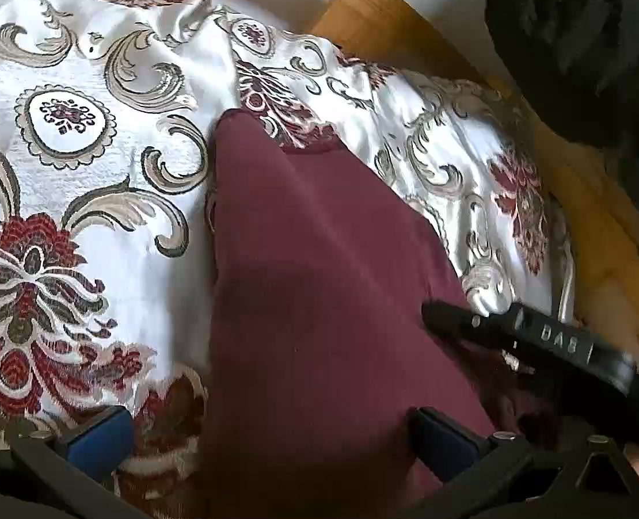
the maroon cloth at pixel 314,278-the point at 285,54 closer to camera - The maroon cloth at pixel 314,278
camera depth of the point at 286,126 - 32.4 centimeters
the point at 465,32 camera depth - 62.0 centimeters
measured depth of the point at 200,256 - 22.5 centimeters
